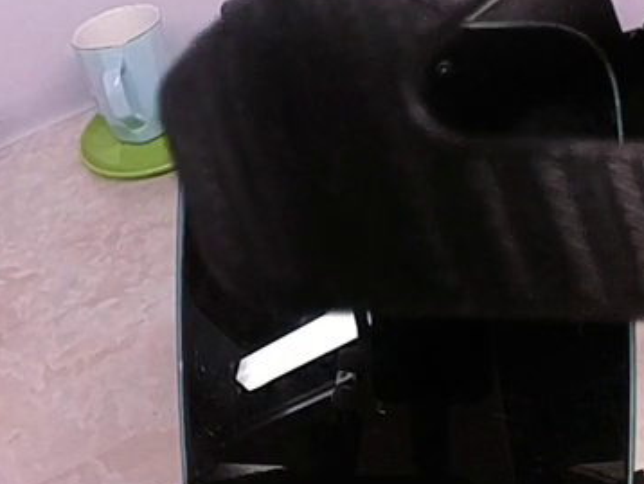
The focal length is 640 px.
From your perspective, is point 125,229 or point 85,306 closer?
point 85,306

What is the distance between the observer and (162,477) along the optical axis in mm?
346

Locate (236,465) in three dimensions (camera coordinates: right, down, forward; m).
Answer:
(-0.014, 0.035, 0.096)

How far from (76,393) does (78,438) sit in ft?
0.115

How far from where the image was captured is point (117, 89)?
486 millimetres

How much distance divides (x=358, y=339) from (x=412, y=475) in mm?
22

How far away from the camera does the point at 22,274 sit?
0.479m

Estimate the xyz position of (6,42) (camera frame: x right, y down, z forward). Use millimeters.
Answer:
(-333, -199, 584)

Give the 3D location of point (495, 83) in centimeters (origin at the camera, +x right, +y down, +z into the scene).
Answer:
(2.6, -2.4, 9.3)

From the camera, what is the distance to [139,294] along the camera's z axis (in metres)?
0.449

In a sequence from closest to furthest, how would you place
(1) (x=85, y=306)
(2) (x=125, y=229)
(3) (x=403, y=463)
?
(3) (x=403, y=463) → (1) (x=85, y=306) → (2) (x=125, y=229)

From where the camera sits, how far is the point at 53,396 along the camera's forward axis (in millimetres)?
393

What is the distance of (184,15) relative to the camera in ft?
2.178

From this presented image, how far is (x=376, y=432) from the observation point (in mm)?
92

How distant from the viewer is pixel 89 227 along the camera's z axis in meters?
0.508

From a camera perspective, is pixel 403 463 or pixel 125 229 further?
pixel 125 229

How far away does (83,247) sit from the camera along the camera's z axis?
0.492 meters

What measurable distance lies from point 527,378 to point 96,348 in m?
0.382

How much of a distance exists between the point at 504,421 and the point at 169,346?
0.351 meters

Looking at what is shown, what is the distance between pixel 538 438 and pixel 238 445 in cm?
4.6

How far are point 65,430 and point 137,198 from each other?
0.719ft

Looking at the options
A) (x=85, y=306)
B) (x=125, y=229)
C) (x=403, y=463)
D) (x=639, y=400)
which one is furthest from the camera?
(x=125, y=229)
